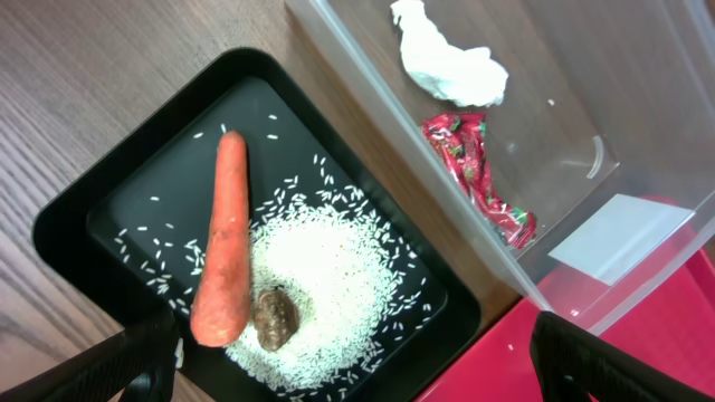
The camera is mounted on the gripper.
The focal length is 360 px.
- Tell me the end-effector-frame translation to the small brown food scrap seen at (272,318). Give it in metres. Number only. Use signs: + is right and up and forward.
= (-0.061, -0.118, 0.126)
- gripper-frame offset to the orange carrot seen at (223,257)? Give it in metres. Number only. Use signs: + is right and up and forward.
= (-0.089, -0.068, 0.131)
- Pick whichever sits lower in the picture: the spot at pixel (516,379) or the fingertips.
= The spot at pixel (516,379).
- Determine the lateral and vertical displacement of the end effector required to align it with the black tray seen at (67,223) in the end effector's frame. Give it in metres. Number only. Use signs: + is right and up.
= (-0.194, -0.047)
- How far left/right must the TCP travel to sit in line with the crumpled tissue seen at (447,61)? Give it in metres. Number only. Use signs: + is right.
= 0.064
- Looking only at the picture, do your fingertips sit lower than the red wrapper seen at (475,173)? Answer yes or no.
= Yes.
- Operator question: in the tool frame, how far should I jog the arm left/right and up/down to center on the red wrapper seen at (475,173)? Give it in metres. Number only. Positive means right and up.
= (0.096, -0.037)
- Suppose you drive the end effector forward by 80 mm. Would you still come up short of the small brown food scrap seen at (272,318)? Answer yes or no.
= Yes.
